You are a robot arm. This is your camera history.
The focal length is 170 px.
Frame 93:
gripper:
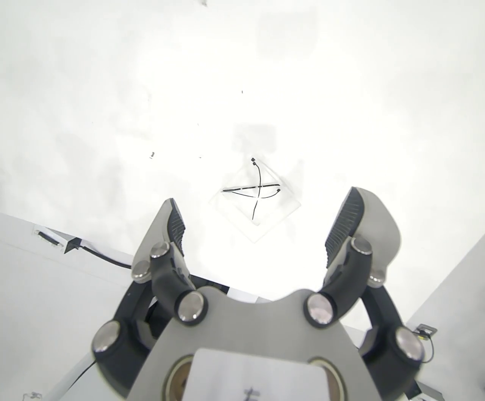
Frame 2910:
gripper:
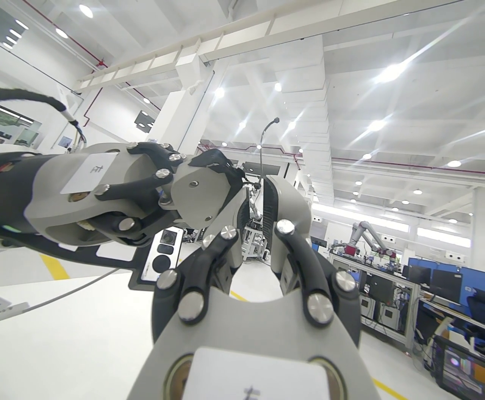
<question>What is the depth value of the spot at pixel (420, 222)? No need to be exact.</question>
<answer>I'd estimate 534 cm.</answer>
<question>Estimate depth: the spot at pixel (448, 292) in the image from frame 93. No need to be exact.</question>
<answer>I'd say 104 cm.</answer>
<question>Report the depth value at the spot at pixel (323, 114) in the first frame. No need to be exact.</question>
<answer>Roughly 22 cm.</answer>
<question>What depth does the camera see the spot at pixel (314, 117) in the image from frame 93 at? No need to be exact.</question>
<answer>I'd say 22 cm.</answer>
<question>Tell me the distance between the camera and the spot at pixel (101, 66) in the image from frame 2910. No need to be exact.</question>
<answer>Depth: 477 cm.</answer>
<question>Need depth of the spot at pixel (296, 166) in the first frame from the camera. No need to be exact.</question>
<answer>The depth is 25 cm.</answer>
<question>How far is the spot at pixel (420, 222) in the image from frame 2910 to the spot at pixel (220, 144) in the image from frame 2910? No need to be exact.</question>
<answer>~721 cm</answer>
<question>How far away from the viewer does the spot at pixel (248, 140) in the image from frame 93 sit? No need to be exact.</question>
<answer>Roughly 24 cm from the viewpoint.</answer>
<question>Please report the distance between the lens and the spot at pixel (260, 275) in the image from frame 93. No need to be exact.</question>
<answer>It's 32 cm away.</answer>
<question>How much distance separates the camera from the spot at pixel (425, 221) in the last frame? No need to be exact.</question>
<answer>Its depth is about 532 cm.</answer>
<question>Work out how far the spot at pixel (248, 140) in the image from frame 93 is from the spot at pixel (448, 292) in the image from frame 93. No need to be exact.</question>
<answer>Best guess: 161 cm.</answer>
